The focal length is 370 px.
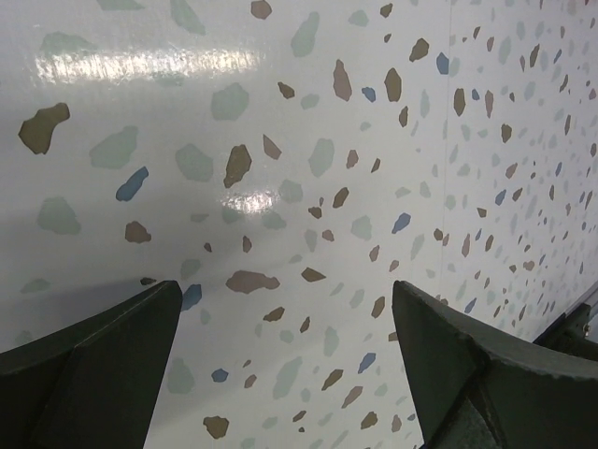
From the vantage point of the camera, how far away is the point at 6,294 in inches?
5.01

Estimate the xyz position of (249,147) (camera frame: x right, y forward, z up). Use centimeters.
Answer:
(-2.6, 16.9, 3.7)

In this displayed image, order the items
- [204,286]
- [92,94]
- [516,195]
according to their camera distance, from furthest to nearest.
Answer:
[516,195] > [204,286] > [92,94]

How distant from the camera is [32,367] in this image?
67 mm

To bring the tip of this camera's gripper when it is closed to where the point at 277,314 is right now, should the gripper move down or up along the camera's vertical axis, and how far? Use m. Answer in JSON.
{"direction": "down", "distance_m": 0.024}

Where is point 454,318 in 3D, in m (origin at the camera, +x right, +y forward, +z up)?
(0.042, 0.101, -0.025)

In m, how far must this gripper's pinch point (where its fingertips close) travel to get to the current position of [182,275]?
0.050

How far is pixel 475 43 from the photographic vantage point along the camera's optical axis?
252 millimetres

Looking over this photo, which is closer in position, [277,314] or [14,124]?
[14,124]

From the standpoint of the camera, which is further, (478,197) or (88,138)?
(478,197)

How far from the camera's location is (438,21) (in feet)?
0.738

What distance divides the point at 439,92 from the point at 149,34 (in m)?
0.183

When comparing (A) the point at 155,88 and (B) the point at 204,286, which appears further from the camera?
(B) the point at 204,286

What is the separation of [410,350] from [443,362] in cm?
2.8

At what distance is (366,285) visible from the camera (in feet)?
0.792

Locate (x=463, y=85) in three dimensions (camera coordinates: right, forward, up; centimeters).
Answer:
(11.2, 25.5, 10.0)

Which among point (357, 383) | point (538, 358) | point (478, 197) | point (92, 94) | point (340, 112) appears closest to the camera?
point (538, 358)

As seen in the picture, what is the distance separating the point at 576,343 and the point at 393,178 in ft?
1.416

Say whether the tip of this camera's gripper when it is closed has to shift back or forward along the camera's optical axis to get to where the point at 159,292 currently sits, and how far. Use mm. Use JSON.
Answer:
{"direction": "back", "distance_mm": 22}

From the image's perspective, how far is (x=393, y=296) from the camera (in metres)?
0.148

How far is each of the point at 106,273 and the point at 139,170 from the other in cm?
4.3

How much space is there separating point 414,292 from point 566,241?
0.439m

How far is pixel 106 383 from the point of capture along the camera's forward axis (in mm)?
91

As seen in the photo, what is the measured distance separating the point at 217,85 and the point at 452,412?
14.5cm

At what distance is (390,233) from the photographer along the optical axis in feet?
0.801

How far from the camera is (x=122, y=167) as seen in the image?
0.459 ft

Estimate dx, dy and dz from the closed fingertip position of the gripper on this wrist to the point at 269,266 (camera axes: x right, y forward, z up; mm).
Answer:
(-10, 43, 4)
